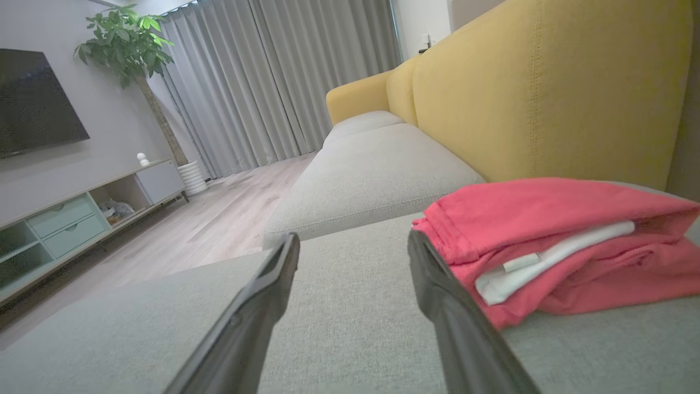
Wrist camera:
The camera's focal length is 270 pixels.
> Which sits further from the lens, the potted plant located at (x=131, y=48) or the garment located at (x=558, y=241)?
the potted plant
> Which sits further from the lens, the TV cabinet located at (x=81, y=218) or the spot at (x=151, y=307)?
the TV cabinet located at (x=81, y=218)
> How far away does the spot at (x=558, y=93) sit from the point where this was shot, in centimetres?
about 45.0 cm
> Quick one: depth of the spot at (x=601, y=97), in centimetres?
about 43.9 cm
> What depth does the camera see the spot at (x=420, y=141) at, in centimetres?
about 93.3 cm
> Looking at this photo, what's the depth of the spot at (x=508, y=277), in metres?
about 0.206 m
